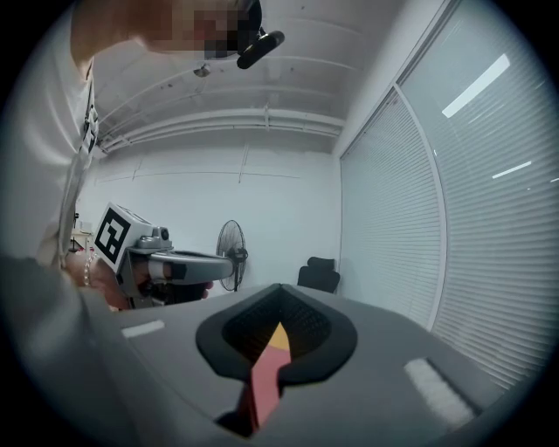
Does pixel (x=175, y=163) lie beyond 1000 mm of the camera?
yes

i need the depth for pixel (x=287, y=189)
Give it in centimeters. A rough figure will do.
The camera is 180 cm from pixel (x=287, y=189).

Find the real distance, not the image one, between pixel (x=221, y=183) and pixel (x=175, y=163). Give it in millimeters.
Approximately 1156 mm.

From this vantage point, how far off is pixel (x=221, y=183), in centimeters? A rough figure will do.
It's about 183 cm away.

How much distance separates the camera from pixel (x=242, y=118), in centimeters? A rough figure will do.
Its depth is about 149 cm.

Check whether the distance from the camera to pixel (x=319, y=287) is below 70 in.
yes

